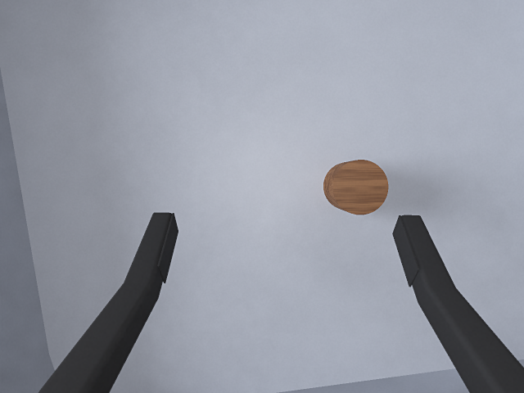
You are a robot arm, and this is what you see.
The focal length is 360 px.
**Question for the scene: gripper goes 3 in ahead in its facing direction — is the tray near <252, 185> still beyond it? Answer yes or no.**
no

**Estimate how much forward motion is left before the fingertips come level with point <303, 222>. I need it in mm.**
27 mm

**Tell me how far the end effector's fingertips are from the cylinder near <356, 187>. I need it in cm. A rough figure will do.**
4 cm

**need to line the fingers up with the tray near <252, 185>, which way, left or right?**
left

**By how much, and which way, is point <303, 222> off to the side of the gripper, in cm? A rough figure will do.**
1 cm to the right

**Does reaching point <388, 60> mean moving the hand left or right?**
right

